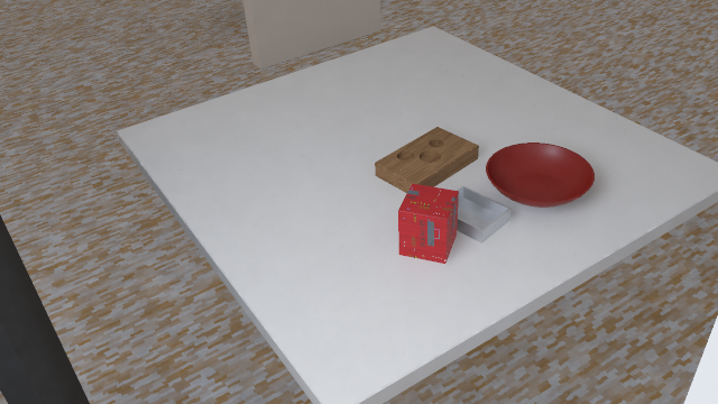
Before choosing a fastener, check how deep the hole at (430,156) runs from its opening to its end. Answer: 10 mm
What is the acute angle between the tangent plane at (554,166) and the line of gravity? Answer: 55 deg
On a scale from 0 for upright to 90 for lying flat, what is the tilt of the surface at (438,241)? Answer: 0 deg
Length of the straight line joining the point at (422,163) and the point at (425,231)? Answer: 207 mm
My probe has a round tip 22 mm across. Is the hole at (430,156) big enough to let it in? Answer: yep
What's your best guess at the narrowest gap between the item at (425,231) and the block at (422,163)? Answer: 71 mm
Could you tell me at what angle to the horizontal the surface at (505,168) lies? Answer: 38 deg
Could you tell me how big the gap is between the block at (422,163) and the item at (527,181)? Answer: 43 mm
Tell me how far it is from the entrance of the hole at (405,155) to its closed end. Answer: 10 mm
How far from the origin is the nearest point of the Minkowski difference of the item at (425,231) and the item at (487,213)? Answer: 8 mm
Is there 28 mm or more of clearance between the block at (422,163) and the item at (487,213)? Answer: yep
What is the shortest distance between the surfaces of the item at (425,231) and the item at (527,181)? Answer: 91 mm
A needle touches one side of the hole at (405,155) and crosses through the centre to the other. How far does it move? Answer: 29 mm
